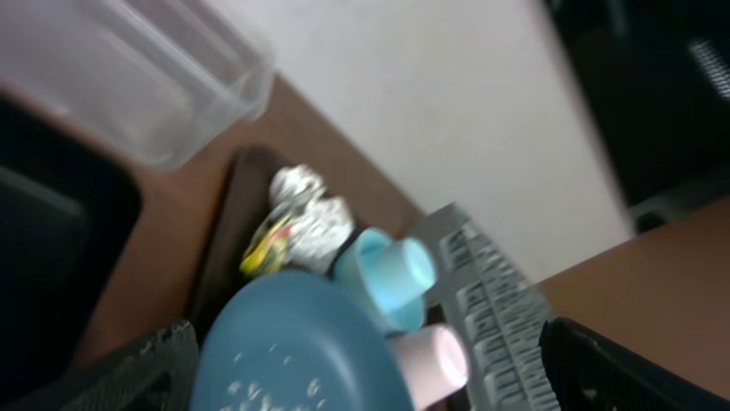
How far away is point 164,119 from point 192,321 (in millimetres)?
136

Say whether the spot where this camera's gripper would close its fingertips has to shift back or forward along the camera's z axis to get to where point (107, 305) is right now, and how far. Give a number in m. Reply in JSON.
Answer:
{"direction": "forward", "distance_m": 0.110}

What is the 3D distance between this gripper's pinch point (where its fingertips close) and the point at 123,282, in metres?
0.19

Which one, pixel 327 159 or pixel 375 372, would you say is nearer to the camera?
pixel 375 372

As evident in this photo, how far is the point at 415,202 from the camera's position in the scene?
790mm

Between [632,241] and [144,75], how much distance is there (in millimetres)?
1141

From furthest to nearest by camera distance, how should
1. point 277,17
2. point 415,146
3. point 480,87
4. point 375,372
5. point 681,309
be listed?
point 681,309 → point 415,146 → point 480,87 → point 277,17 → point 375,372

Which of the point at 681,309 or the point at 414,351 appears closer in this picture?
the point at 414,351

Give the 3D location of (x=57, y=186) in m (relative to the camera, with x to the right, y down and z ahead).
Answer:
(-0.177, -0.011, 0.209)

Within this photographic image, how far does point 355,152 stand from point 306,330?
1.331ft

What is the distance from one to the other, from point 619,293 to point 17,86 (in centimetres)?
114.3

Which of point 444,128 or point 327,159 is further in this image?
point 444,128

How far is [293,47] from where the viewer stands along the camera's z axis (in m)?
0.54

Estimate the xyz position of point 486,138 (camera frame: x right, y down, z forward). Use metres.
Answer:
(0.221, -0.127, 0.692)

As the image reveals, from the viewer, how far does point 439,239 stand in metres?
0.60

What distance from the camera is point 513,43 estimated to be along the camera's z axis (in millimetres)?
573

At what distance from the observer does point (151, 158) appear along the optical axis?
0.898ft

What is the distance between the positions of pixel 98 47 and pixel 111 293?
14.3cm

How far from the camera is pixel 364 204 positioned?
1.870ft

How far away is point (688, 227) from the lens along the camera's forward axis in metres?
0.92

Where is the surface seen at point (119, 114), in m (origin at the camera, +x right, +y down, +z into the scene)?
(-0.166, -0.061, 0.245)

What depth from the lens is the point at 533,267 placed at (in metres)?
1.02

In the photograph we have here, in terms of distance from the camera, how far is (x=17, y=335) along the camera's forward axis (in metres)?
0.17

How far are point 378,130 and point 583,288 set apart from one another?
74.2 centimetres

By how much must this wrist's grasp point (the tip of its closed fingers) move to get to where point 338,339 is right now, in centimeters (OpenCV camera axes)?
(-2.4, 7.9, 21.7)

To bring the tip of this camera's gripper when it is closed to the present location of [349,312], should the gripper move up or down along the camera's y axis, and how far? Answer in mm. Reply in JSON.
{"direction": "down", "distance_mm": 56}

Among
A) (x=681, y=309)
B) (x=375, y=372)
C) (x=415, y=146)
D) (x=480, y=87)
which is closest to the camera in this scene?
(x=375, y=372)
